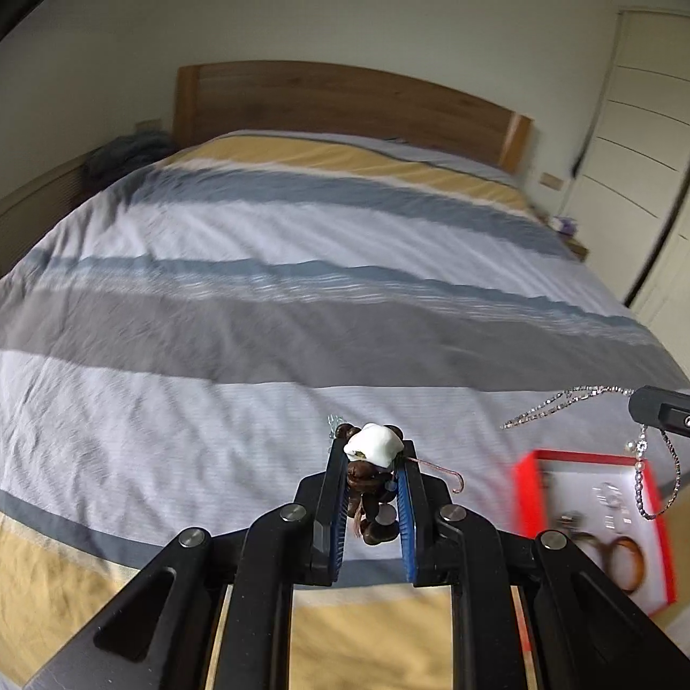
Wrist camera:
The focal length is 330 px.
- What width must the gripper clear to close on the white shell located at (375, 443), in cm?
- My estimate is 1.7 centimetres.
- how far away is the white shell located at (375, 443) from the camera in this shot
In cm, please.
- About 9.9 centimetres from the camera.
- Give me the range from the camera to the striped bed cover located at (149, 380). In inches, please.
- Roughly 11.7 inches from the viewpoint.
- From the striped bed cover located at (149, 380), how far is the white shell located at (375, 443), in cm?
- I get 31.0 centimetres.
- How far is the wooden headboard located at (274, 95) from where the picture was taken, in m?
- Depth: 1.116 metres.
